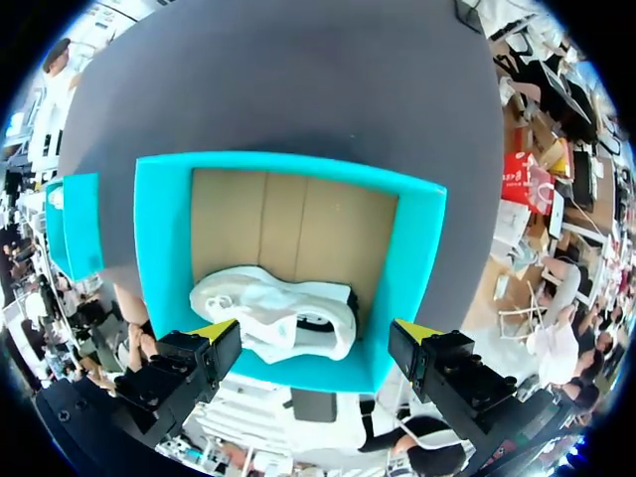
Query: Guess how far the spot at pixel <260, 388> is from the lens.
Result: I'd say 59.5in.
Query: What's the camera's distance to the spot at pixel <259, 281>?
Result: Roughly 12.5in.
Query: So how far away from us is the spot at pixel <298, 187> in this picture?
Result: It's about 12.4in away.
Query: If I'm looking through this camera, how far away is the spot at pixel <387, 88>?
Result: Roughly 10.6in.
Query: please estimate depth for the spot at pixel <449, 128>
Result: I'd estimate 10.9in.
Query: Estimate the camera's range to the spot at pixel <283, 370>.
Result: 10.7in, roughly.
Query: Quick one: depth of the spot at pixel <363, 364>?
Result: Close to 12.1in.
